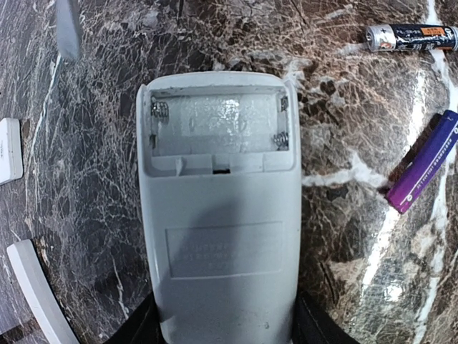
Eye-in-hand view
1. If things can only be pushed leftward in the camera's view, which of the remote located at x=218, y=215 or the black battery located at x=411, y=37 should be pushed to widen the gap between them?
the remote
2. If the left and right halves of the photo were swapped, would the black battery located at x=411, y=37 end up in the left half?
yes
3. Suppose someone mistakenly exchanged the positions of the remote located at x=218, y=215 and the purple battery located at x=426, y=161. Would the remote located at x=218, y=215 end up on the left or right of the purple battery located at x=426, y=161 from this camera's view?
right
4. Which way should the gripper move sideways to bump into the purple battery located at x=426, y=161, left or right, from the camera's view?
right
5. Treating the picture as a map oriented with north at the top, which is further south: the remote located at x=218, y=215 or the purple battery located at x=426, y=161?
the remote
